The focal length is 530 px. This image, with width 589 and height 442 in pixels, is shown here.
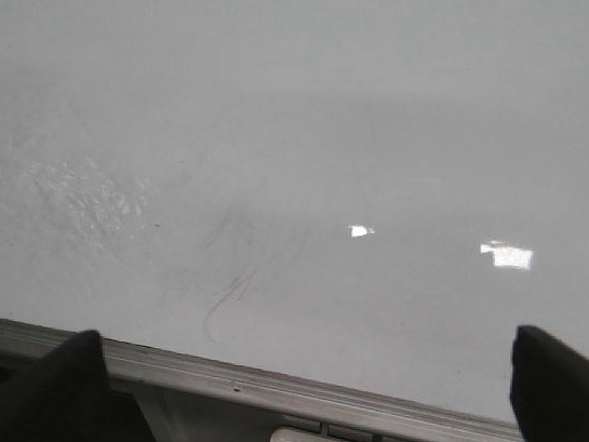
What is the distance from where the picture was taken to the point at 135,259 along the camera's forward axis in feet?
0.978

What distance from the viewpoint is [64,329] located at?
0.311 metres

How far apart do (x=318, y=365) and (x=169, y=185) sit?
0.126 m

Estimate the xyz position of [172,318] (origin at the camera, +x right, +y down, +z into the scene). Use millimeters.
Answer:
(-67, 54, 295)

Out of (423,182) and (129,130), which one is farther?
(129,130)

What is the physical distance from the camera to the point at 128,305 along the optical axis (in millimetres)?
301

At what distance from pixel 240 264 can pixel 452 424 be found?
0.442ft

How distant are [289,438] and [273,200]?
218 mm

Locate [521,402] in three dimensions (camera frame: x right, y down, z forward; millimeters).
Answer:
(47, 37, 109)

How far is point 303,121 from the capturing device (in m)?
0.272

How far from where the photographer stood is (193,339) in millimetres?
293

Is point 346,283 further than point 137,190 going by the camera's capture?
No

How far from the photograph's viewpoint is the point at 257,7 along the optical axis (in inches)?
10.73

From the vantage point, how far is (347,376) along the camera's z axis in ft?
0.901

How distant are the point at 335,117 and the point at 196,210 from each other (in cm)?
9.0

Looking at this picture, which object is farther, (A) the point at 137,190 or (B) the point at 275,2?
(A) the point at 137,190

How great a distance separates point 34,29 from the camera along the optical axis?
302 millimetres

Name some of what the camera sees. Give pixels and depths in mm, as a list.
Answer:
- board (342, 103): 266 mm
